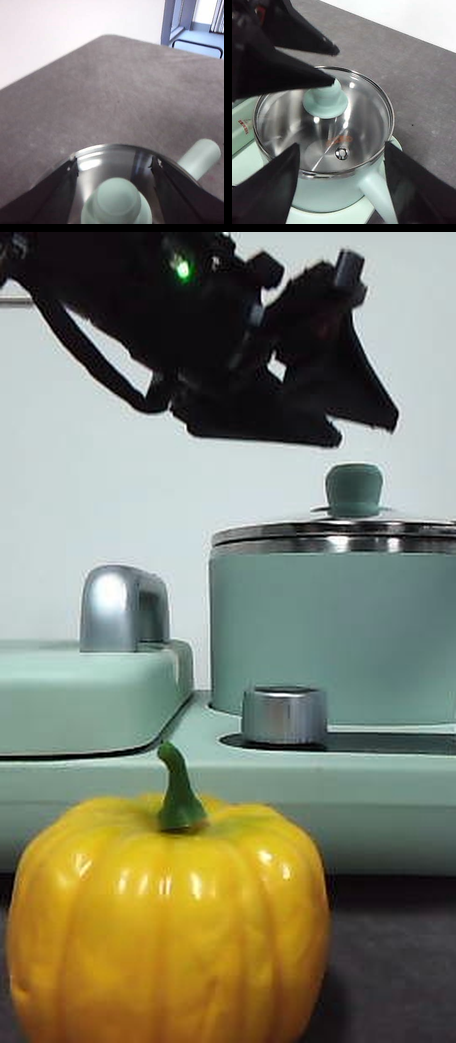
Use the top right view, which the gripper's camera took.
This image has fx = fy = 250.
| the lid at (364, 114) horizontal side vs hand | right |
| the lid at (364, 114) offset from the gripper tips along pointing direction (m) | 0.18 |
